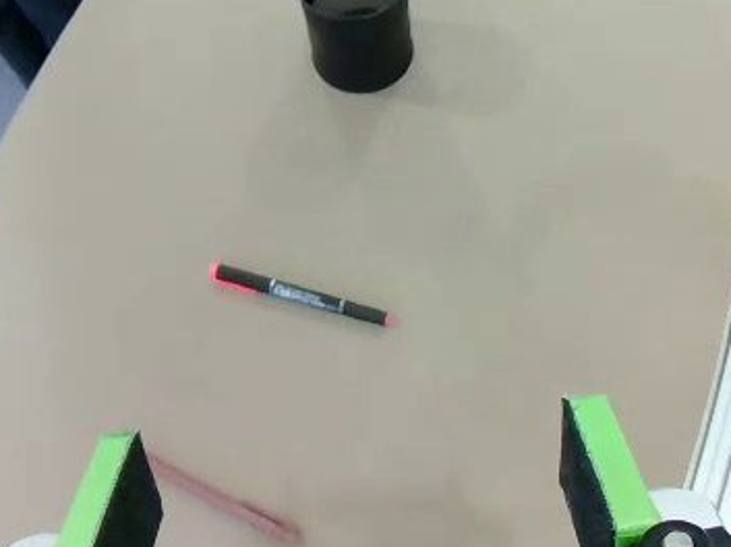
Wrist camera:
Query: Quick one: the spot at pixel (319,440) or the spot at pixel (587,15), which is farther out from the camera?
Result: The spot at pixel (587,15)
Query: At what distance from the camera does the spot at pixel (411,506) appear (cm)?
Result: Approx. 48.6 centimetres
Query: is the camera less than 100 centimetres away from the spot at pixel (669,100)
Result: Yes
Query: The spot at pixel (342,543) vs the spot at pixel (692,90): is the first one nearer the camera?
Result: Yes
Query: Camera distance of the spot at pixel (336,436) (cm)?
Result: Approx. 50.4 centimetres
